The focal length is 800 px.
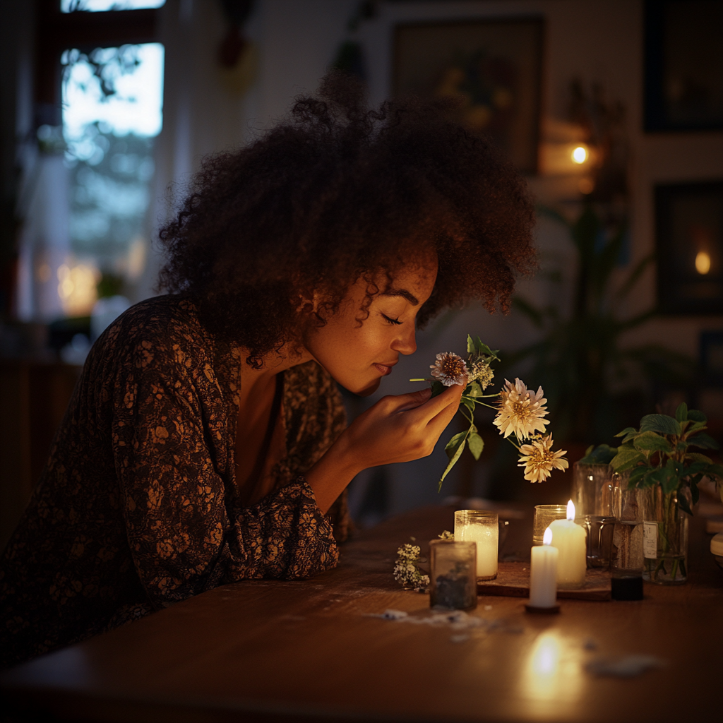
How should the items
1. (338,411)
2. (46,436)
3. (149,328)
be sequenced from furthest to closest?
(46,436) → (338,411) → (149,328)

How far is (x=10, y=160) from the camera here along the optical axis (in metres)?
4.51

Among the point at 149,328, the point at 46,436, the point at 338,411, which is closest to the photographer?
the point at 149,328

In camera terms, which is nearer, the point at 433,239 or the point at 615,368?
the point at 433,239

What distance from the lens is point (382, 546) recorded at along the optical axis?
1460 millimetres

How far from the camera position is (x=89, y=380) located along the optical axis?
4.25ft

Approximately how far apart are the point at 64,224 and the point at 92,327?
942 millimetres

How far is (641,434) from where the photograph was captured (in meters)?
1.14

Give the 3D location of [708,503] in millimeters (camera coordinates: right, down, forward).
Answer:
(832, 339, 1909)

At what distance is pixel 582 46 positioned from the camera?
4.22 m

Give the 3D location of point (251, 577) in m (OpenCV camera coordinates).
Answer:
(-0.16, 0.31, 1.15)

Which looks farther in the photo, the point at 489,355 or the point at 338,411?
the point at 338,411

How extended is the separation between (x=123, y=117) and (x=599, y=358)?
3.00 metres

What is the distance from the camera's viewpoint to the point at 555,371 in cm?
373

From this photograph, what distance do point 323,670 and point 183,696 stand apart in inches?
5.4

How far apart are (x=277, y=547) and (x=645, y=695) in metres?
0.60

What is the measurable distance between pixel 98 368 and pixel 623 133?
3622mm

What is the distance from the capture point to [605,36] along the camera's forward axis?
13.8ft

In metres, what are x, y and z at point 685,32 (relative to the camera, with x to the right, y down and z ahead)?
(1.66, -1.69, 4.08)

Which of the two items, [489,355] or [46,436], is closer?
[489,355]

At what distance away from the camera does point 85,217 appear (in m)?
4.75

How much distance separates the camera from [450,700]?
2.21ft

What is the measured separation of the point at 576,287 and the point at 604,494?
9.31 feet
